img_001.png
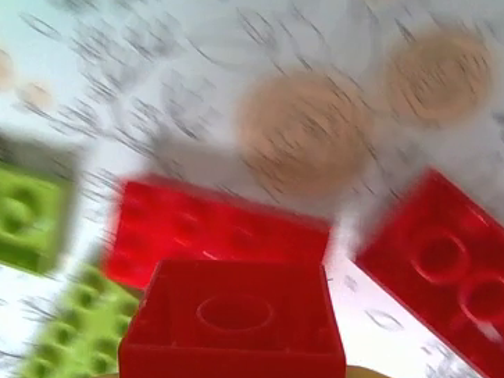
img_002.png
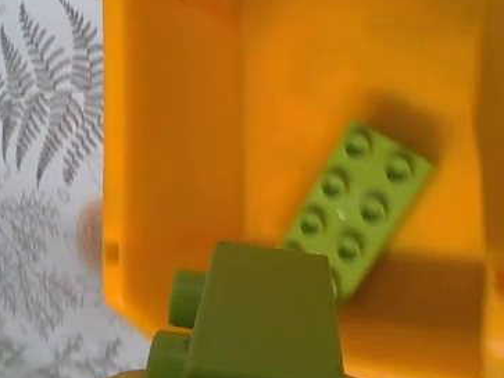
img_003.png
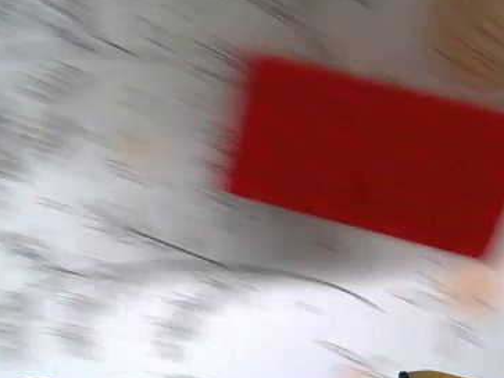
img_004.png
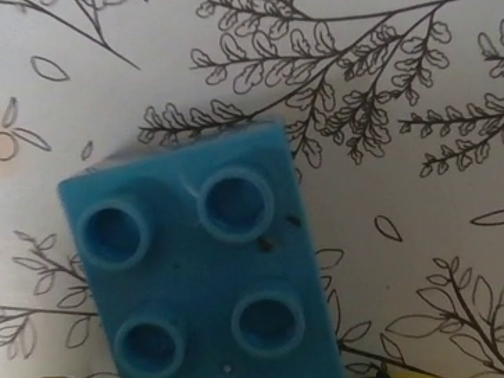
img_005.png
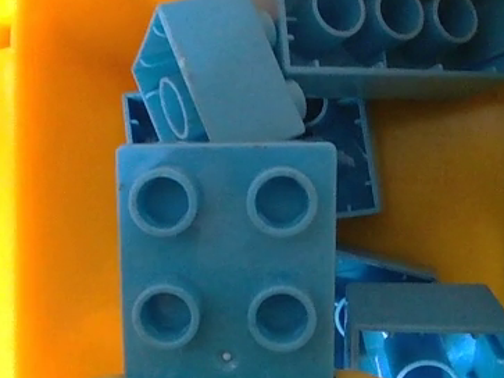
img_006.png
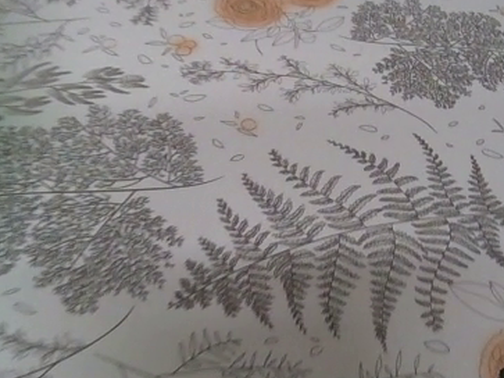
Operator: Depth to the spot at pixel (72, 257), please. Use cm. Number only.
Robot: 21.7
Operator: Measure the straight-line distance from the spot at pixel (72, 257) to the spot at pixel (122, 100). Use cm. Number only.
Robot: 8.9
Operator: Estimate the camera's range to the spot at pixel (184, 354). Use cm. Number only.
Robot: 19.8
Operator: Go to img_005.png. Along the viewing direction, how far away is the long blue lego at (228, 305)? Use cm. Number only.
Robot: 7.9
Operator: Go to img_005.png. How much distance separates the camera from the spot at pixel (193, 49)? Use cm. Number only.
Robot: 10.1
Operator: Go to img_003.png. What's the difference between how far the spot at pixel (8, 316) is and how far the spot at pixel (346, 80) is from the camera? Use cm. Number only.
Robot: 5.1
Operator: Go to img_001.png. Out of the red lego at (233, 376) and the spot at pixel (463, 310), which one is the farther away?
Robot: spot at pixel (463, 310)
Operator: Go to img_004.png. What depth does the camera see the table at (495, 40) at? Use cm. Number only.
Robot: 8.3
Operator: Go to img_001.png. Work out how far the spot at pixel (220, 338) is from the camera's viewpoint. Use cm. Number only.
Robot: 8.3
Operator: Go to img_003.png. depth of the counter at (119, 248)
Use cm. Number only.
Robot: 15.2
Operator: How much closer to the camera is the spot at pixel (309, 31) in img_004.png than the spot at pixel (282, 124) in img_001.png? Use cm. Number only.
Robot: 8.0
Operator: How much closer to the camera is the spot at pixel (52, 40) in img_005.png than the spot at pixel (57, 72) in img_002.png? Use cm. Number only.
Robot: 16.0
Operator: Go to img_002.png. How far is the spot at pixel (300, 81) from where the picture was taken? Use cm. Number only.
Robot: 22.0
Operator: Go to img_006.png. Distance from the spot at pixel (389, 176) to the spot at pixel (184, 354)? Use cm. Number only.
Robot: 12.5
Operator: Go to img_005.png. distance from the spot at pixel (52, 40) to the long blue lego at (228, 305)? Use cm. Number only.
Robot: 8.1
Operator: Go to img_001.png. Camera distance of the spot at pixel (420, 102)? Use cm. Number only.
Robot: 15.7
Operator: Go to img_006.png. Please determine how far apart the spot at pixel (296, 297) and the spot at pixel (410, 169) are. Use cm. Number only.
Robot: 8.8
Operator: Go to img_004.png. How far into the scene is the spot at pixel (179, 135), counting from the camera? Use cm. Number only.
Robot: 8.8
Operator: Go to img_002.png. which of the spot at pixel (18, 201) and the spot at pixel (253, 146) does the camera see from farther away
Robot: spot at pixel (18, 201)
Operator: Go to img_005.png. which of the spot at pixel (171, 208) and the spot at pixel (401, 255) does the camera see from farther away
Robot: spot at pixel (401, 255)
